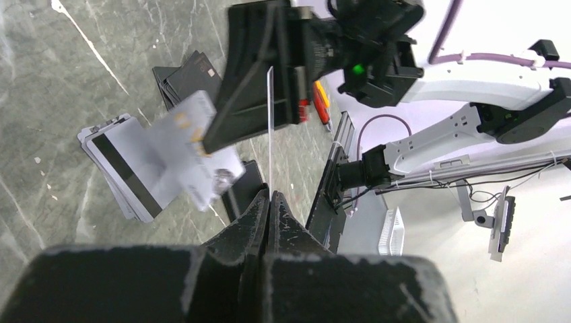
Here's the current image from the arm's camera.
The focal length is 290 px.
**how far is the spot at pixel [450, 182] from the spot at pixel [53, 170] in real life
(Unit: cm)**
100.7 cm

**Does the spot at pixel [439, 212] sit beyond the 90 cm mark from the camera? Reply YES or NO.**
YES

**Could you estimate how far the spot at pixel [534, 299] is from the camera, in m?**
1.445 m

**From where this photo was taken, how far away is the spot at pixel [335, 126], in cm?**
81.0 cm

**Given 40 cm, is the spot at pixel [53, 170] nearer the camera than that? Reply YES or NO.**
YES

